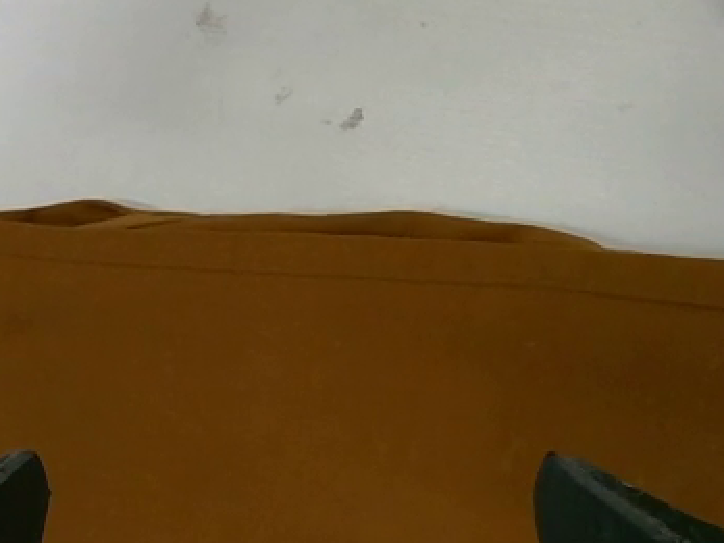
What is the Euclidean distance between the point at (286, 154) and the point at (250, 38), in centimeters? 6.4 cm
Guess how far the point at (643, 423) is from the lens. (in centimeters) 31.3 cm
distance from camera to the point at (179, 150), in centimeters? 40.4 cm
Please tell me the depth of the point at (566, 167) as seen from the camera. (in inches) 14.3 in
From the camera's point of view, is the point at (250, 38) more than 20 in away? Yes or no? no
